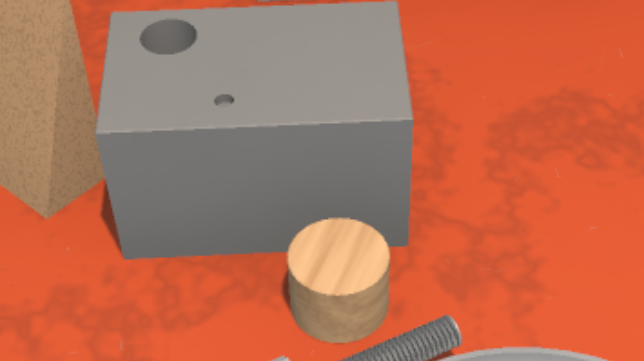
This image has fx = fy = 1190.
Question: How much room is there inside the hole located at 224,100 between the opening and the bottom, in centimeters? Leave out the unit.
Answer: 0.4

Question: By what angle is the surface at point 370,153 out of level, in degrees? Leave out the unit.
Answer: 90

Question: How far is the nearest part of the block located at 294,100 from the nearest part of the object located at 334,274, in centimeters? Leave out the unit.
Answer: 0.9

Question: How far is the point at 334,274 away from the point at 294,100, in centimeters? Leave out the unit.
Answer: 6.1

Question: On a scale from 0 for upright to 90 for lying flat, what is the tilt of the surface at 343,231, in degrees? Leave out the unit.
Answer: 90

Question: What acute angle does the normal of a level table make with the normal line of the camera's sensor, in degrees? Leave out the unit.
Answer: 45

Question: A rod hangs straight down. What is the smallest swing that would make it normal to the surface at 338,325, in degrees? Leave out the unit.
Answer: 90

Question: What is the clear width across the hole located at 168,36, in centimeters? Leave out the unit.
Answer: 2.1

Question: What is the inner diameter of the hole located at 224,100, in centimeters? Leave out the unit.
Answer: 0.7

